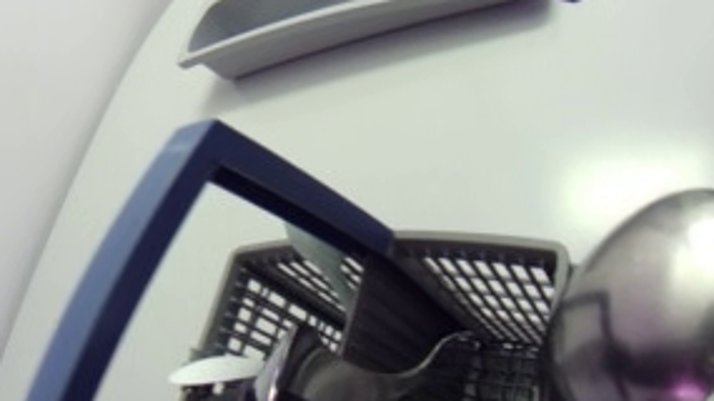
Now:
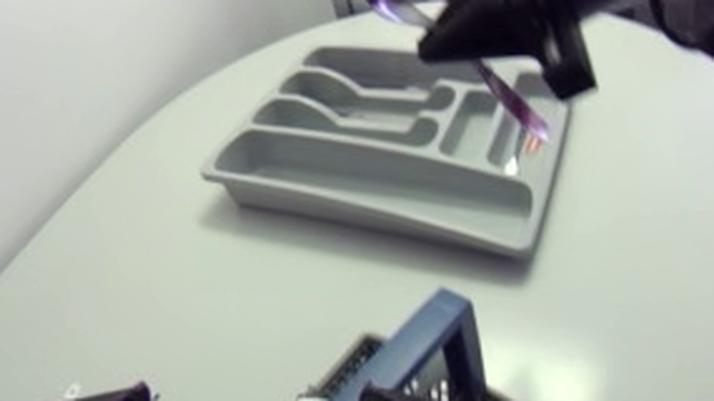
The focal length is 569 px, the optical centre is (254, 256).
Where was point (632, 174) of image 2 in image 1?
out of view
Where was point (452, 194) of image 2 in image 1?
out of view
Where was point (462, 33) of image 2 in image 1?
out of view
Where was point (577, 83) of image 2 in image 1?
out of view
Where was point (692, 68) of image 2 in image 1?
out of view
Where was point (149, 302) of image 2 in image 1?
hidden
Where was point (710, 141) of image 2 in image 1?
out of view
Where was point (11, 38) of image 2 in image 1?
out of view
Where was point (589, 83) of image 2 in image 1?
out of view
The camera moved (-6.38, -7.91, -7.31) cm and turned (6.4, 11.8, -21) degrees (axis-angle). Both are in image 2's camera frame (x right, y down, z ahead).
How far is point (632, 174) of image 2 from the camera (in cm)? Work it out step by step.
Match in image 1: out of view, so can't triangulate
Estimated depth: about 48.9 cm
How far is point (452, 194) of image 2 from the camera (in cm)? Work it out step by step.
Match in image 1: out of view, so can't triangulate
Estimated depth: about 54.8 cm
